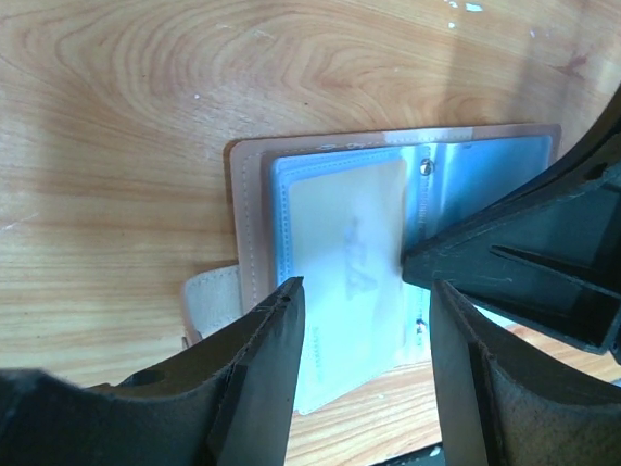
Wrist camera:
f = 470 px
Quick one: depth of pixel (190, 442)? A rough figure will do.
It's roughly 6 cm from the lens.
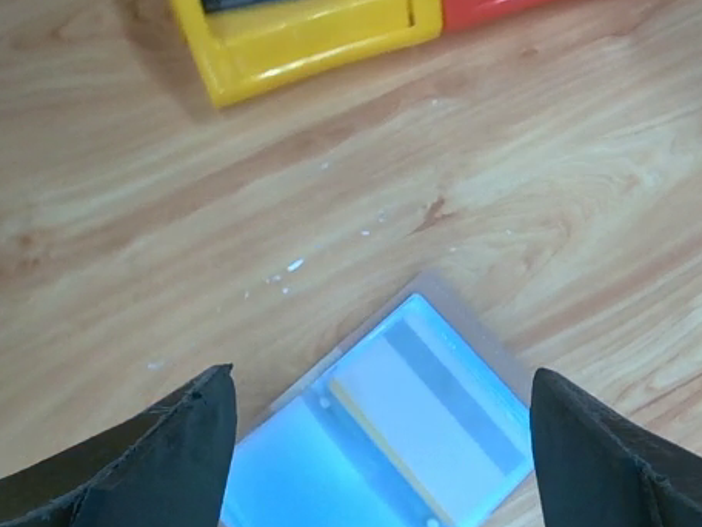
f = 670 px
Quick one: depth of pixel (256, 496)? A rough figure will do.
It's roughly 28 cm from the lens.
